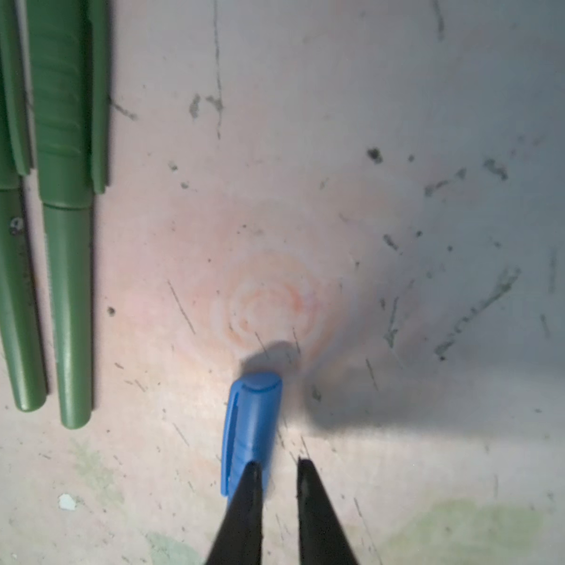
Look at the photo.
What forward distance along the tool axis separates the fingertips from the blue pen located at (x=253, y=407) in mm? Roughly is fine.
11 millimetres
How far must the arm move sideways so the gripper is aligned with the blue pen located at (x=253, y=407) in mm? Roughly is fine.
6 millimetres left
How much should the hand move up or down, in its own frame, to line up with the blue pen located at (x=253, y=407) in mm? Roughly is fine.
16 millimetres up
